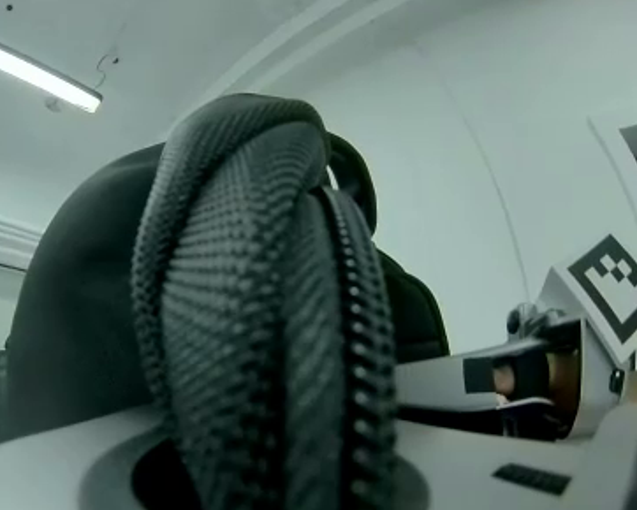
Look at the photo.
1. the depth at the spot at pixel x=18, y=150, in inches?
Roughly 57.2 inches from the viewpoint.
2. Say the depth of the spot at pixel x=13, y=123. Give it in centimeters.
Roughly 132.1 centimeters.
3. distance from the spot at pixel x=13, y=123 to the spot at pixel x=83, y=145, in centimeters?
Somewhere around 79.0 centimeters.
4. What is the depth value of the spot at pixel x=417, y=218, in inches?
Somewhere near 45.9 inches.
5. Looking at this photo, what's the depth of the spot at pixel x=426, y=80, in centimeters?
I'd say 128.6 centimeters.
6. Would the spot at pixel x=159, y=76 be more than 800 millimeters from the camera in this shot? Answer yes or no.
yes
